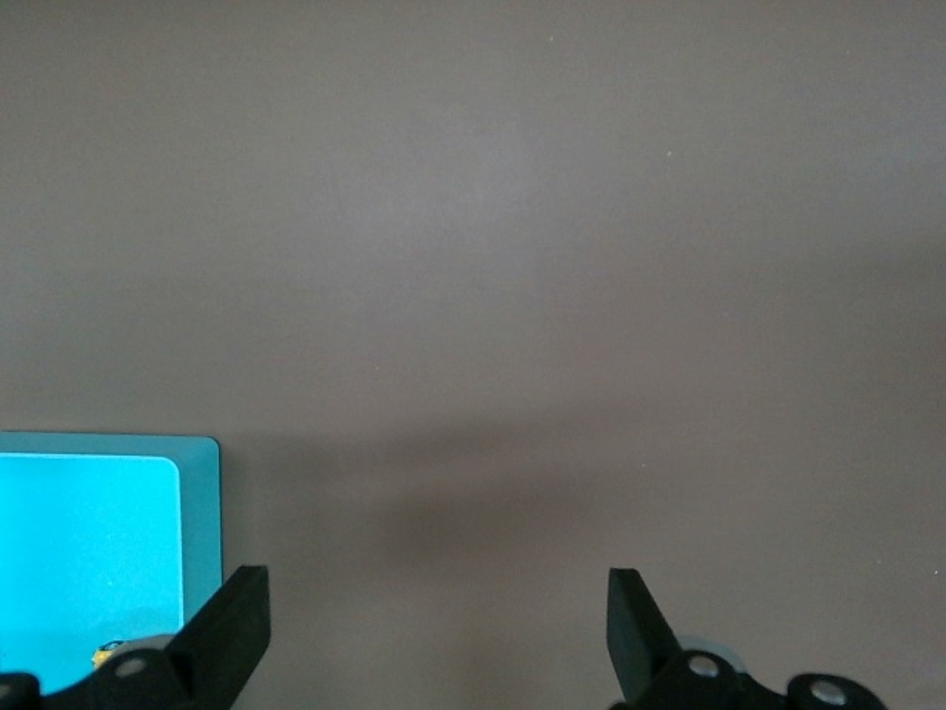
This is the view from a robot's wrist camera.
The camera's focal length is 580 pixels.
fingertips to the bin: 0.397 m
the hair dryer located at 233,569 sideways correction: not found
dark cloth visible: no
